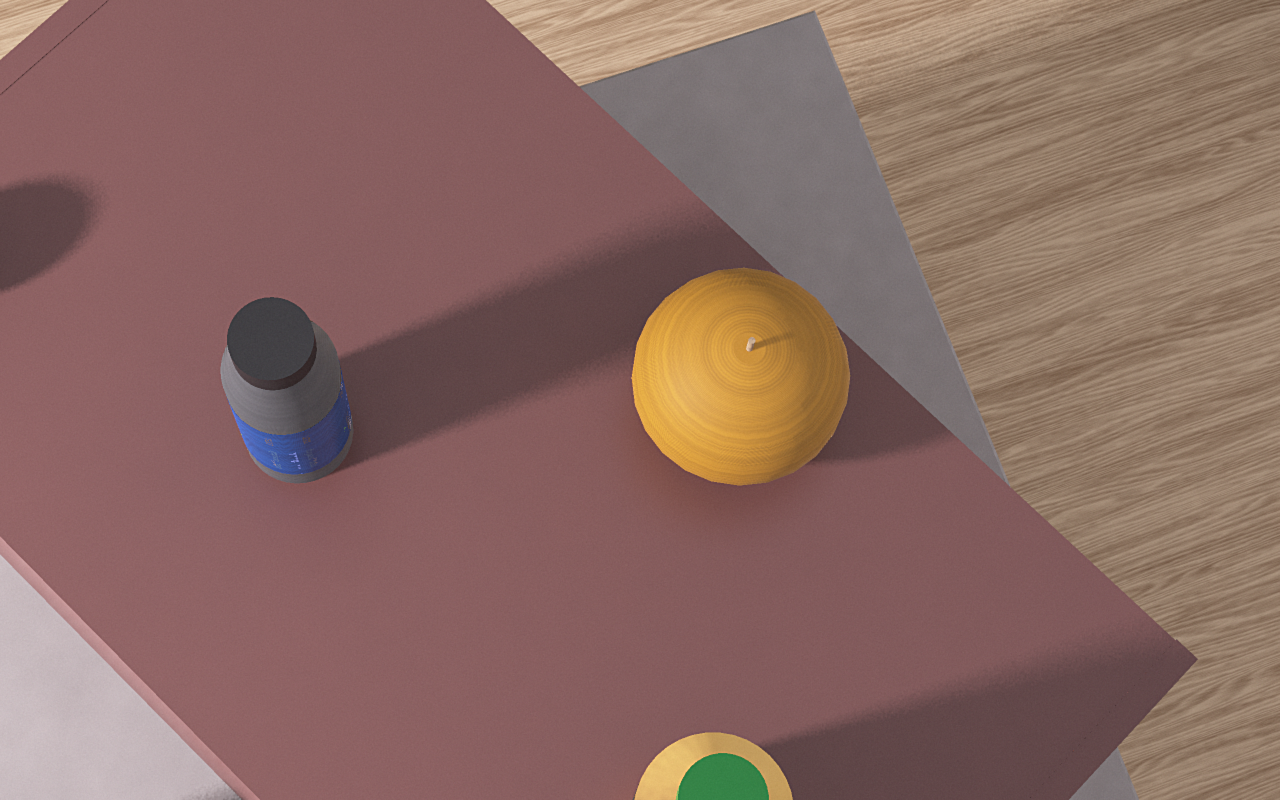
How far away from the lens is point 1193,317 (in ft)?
7.135

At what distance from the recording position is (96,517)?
1006 millimetres

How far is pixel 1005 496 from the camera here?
1026mm

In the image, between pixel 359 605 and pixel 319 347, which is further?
pixel 359 605

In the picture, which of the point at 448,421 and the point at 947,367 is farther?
the point at 947,367

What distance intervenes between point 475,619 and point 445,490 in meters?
0.052

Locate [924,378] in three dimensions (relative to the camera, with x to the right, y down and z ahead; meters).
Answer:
(0.161, -0.012, 1.473)

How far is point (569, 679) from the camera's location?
3.275 ft

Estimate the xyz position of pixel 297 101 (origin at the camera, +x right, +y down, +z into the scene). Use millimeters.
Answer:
(-139, -121, 1056)

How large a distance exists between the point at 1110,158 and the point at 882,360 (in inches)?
31.52

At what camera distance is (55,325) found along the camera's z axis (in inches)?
40.39

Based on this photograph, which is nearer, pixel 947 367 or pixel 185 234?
pixel 185 234

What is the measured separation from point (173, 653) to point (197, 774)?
41.9cm

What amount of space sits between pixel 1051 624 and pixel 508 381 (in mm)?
233

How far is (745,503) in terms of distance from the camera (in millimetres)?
1020

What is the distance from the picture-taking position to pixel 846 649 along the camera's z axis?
1007 mm

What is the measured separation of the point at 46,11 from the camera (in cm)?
219.8

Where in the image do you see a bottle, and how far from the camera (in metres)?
(286, 391), 0.913 metres
